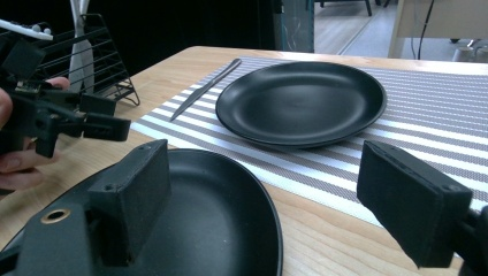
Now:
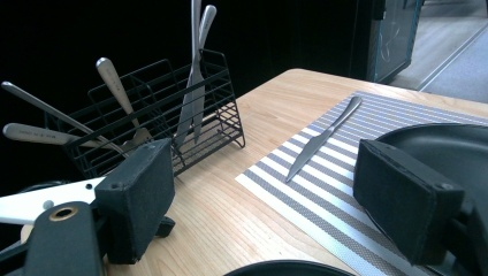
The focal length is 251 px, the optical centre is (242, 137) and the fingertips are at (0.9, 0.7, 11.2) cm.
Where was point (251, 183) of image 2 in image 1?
[141, 127]
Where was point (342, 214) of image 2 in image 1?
[210, 132]
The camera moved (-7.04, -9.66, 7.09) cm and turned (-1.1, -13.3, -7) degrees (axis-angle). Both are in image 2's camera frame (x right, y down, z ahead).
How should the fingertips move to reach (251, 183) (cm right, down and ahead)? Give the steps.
Same point in image 1: (141, 127)
Lens distortion: small
Without the rotation = (141, 127) rotated by (1.1, 13.3, 7) degrees = (206, 115)
Disparity in y = 115 - 183 = -68 px
Pixels from centre = 115 - 137 = -22 px
Depth = (focal length × move down - pixels from centre × move ahead) / disparity = (251 × (-9.66) - (-22) × 7.09) / (-68) = (-2424.66 - (-155.98)) / (-68) = -2268.68 / (-68) = 33.4 cm
Right of the camera = (x - centre x) × depth / focal length = (251 - 242) × 33.4 / 251 = 1.2 cm
Down from the camera = (y - centre y) × depth / focal length = (183 - 137) × 33.4 / 251 = 6.1 cm
Offset = (right, down, depth) - fingertips = (1.2, 6.1, 33.4) - (0.9, 0.7, 11.2) = (0.3, 5.4, 22.2) cm
Would the fingertips close on that exact spot? no
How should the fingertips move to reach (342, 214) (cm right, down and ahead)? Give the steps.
Same point in image 1: (210, 132)
Lens distortion: small
Without the rotation = (210, 132) rotated by (1.1, 13.3, 7) degrees = (270, 127)
Disparity in y = 127 - 214 = -87 px
Pixels from centre = 127 - 137 = -10 px
Depth = (focal length × move down - pixels from centre × move ahead) / disparity = (251 × (-9.66) - (-10) × 7.09) / (-87) = (-2424.66 - (-70.9)) / (-87) = -2353.76 / (-87) = 27.1 cm
Right of the camera = (x - centre x) × depth / focal length = (342 - 242) × 27.1 / 251 = 10.8 cm
Down from the camera = (y - centre y) × depth / focal length = (214 - 137) × 27.1 / 251 = 8.3 cm
Offset = (right, down, depth) - fingertips = (10.8, 8.3, 27.1) - (0.9, 0.7, 11.2) = (9.9, 7.6, 15.9) cm
Would the fingertips close on that exact spot? no
